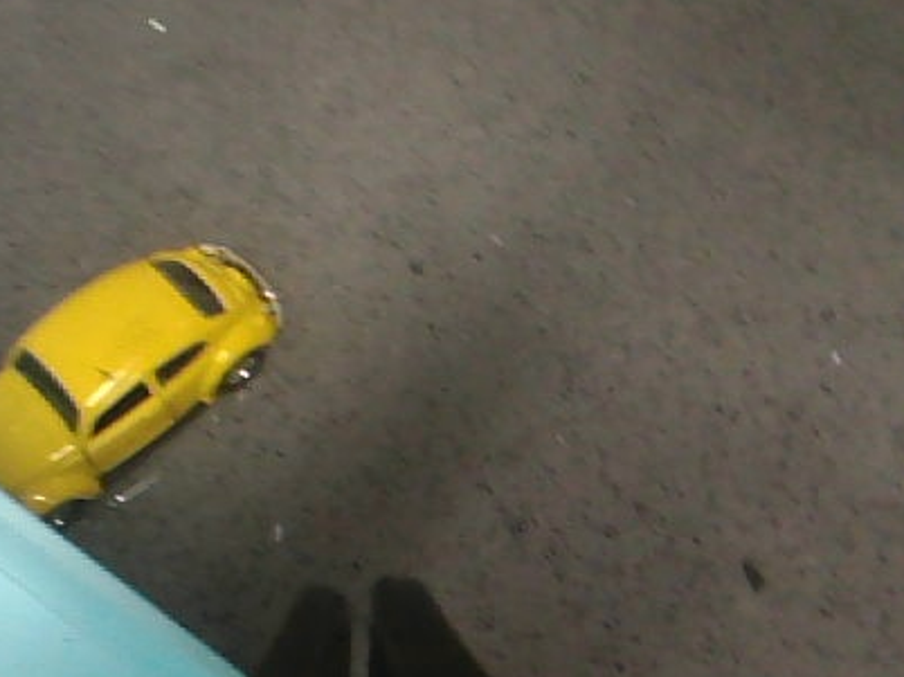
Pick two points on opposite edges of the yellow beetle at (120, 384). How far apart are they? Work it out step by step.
Real span ~ 4.5 cm
Edges: (59, 303), (158, 434)
Span in the image = sqrt((158 - 59)**2 + (434 - 303)**2) = 164 px
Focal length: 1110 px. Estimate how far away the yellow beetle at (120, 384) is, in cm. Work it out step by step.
Distance from the camera = focal length * real span / span in the image = 1110 * 4.5 / 164 = 30.5 cm
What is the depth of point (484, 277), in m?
0.352
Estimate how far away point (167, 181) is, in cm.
36.5
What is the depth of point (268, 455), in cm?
32.7
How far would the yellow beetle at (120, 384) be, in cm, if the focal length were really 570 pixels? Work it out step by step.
Distance from the camera = focal length * real span / span in the image = 570 * 4.5 / 164 = 15.6 cm
